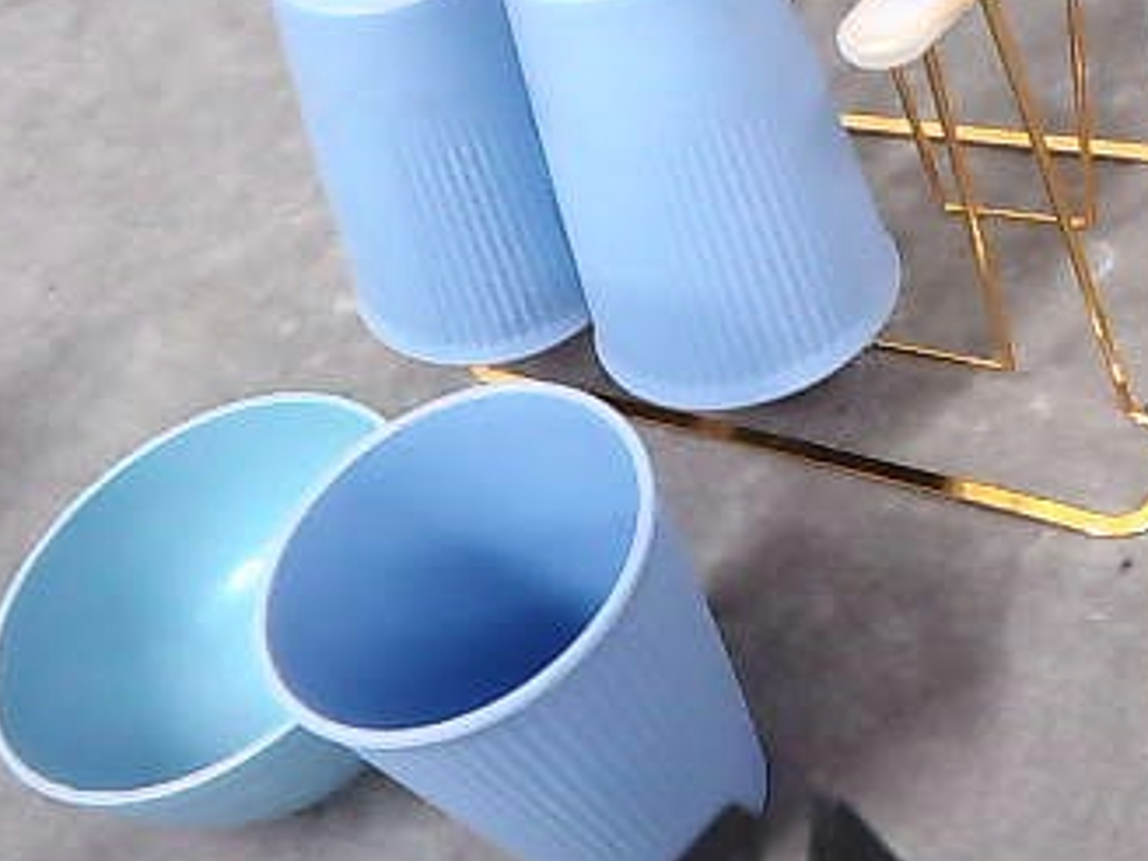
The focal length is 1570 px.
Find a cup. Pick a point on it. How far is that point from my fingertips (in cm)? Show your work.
Where the fingertips would meet: at (789, 857), depth: about 12.3 cm
Cup: at (729, 239), depth: about 36.2 cm
Ahead = object depth - fingertip depth = 36.2 - 12.3 = 23.9 cm
Right of the fingertips: about -1.2 cm
Down from the fingertips: about -8.5 cm
Total distance = sqrt(ahead^2 + right^2 + down^2) = sqrt(23.9^2 + (-1.2)^2 + (-8.5)^2) = 25.4 cm
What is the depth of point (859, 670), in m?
0.381
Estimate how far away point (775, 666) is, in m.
0.390
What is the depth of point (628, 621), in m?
0.286
